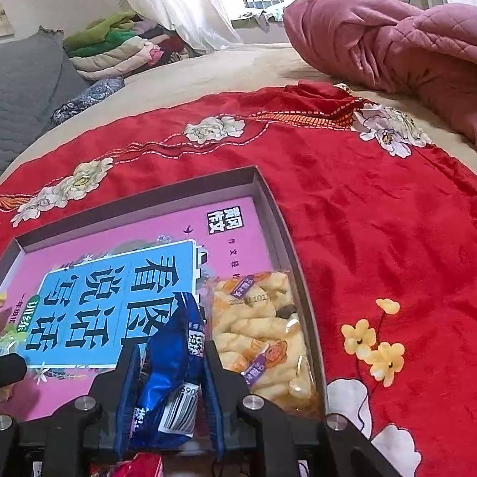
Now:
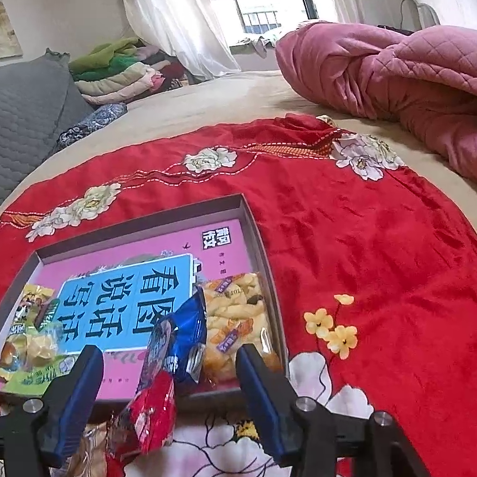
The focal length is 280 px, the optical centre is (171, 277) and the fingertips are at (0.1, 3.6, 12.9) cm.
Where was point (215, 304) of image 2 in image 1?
[232, 315]
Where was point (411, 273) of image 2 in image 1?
[457, 272]
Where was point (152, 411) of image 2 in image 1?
out of view
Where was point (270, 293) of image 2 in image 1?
[299, 294]
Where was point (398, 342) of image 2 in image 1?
[448, 363]
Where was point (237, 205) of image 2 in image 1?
[249, 180]
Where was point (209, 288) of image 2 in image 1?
[223, 291]
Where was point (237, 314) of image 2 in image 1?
[263, 332]
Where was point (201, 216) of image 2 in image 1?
[206, 193]
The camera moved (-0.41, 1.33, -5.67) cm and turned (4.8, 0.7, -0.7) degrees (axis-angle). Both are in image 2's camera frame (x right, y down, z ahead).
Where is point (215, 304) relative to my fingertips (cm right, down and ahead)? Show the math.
Match in image 1: (232, 315)
Lens distortion: small
Without the rotation = (232, 315) rotated by (-4.8, -0.7, 0.7) degrees = (229, 340)
Parallax in y = 340 - 304 = 36 px
Pixels from centre = 340 - 277 = 63 px
Depth = (focal length * move down - pixels from centre * move ahead) / parallax = (280 * 1.33 - 63 * (-5.67)) / 36 = (372.4 - (-357.21)) / 36 = 729.61 / 36 = 20.3 cm
Right of the camera = (x - centre x) * depth / focal length = (215 - 171) * 20.3 / 280 = 3.2 cm
Down from the camera = (y - centre y) * depth / focal length = (304 - 277) * 20.3 / 280 = 2.0 cm
From the fingertips = (right, down, depth) - fingertips = (3.2, 2.0, 20.3) - (0.1, 3.6, 12.9) = (3.1, -1.6, 7.4) cm
Between the fingers? no
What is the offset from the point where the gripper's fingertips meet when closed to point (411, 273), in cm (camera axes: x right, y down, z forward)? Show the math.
Match in image 1: (457, 272)
Lens distortion: too large to triangulate
Depth ~ 18.6 cm
Right of the camera ~ 22.0 cm
Down from the camera ~ -0.4 cm
From the fingertips = (right, down, depth) - fingertips = (22.0, -0.4, 18.6) - (0.1, 3.6, 12.9) = (21.9, -4.0, 5.7) cm
Between the fingers? no
